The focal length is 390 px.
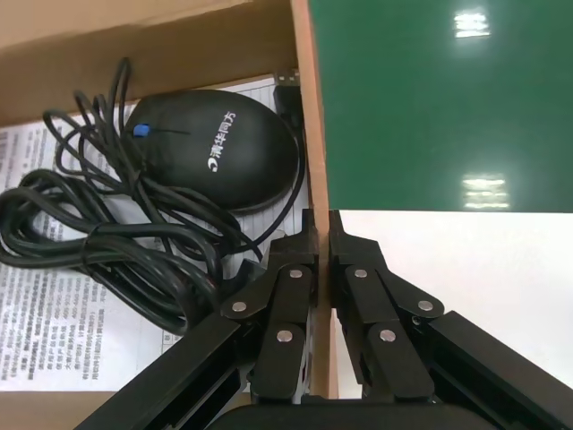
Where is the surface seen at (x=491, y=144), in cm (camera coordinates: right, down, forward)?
(17.7, -6.1, 33.0)

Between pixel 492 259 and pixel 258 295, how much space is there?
0.854 ft

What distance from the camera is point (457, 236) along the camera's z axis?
31.5 cm

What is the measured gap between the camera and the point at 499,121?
1.097 ft

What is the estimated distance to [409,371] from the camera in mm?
77

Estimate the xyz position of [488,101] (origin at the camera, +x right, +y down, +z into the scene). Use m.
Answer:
(0.181, -0.102, 0.343)

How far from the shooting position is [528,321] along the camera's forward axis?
0.280 metres

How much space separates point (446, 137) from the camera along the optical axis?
0.345 meters

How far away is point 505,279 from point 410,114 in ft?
0.550

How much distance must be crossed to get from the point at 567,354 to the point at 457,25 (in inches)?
12.07

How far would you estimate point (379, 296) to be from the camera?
4.04 inches

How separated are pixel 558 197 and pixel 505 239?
2.13 inches

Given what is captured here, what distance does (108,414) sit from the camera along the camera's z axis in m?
0.071

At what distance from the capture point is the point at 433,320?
9.3 centimetres

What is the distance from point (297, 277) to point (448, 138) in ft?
0.934

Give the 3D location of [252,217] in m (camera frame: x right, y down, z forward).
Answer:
(-0.018, 0.001, 0.216)

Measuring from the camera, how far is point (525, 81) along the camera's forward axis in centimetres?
33.9
